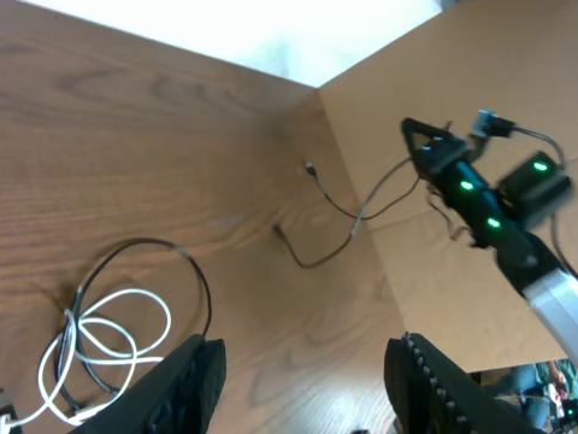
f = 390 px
In this image, the depth of the point at (96, 210) is roughly 460 millimetres.
distance from the point at (96, 210) to the point at (87, 388) is roughly 191 millimetres
Seen from the camera, the point at (84, 35) lies at a depth of 524 millimetres.
The depth of the point at (425, 349) is 85 millimetres.
The image puts the point at (524, 254) at a depth of 422 millimetres.
Judging by eye, the point at (178, 76) is 642 millimetres from the camera.
As the crow flies, the point at (84, 35) to the point at (425, 349) is 595 millimetres.
Of the point at (87, 388) and the point at (137, 275), the one in front from the camera's view is the point at (87, 388).
